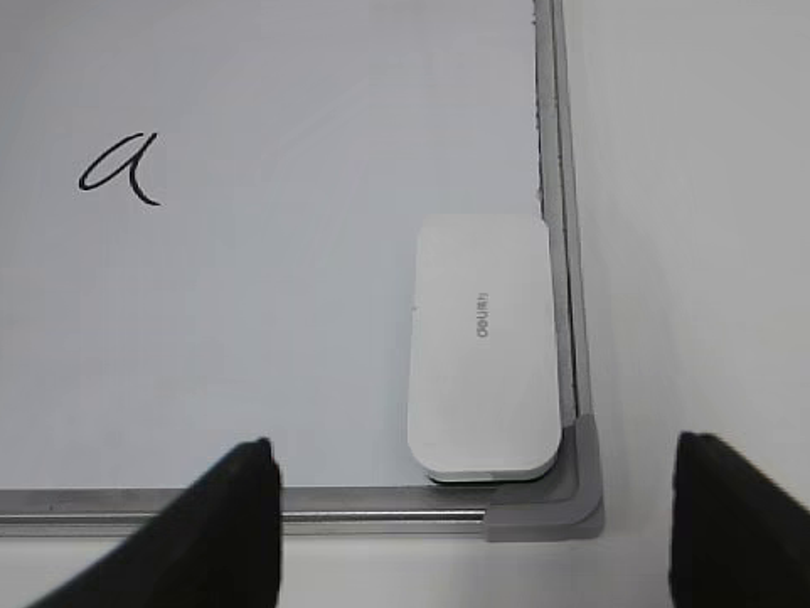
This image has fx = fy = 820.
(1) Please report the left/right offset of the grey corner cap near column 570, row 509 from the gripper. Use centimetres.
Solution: Close to 4.1 centimetres right.
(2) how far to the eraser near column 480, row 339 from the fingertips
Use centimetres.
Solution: approx 22.5 centimetres
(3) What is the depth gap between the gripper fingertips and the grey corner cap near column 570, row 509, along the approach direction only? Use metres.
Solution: I'd say 0.162 metres.
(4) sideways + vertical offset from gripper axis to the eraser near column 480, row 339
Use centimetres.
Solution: Go 0.7 centimetres right and 7.8 centimetres down.
